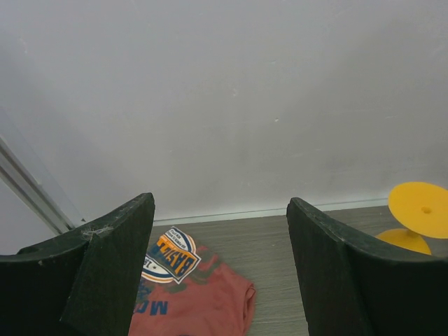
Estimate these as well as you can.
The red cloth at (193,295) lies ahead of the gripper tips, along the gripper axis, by 5.3 centimetres.
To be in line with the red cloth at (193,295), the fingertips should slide 5.4 centimetres left.
